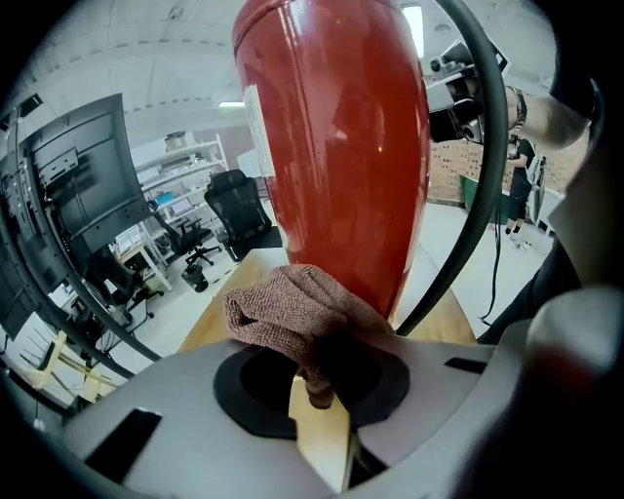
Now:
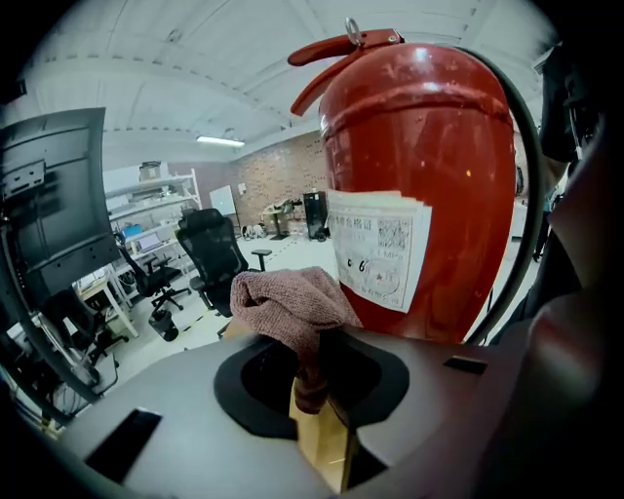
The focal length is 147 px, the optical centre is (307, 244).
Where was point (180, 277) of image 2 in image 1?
[212, 237]
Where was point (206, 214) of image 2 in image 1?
[230, 176]
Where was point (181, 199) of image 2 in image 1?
[209, 164]
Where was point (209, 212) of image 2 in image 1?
[233, 174]
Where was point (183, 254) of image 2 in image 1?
[215, 217]
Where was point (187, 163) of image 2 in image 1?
[213, 129]
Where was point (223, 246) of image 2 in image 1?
[249, 206]
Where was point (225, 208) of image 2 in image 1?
[252, 171]
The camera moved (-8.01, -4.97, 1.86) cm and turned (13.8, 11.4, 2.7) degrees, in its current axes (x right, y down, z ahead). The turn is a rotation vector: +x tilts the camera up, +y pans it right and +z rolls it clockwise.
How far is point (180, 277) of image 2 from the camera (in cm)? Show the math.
In image 1: (212, 237)
Lens distortion: too large to triangulate
Depth ≈ 214.9 cm
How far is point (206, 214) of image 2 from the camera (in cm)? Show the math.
In image 1: (230, 176)
Lens distortion: too large to triangulate
Depth ≈ 113.3 cm
